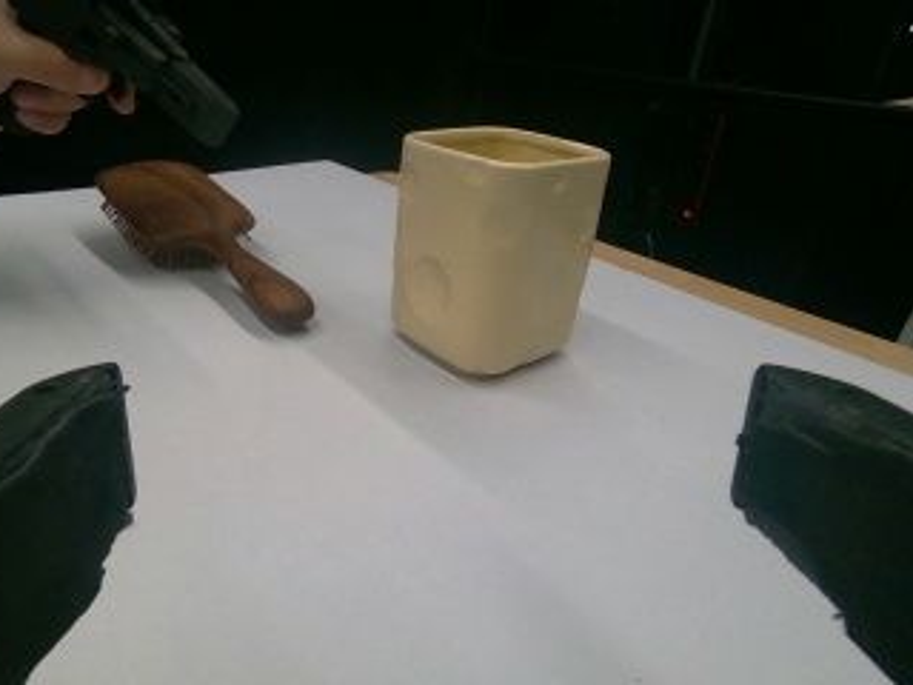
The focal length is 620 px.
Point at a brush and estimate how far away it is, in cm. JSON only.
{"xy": [181, 218], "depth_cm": 41.0}
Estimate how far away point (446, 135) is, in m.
0.322
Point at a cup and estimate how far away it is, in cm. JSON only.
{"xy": [503, 186], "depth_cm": 26.4}
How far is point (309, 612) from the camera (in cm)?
19.2
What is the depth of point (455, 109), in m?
1.446
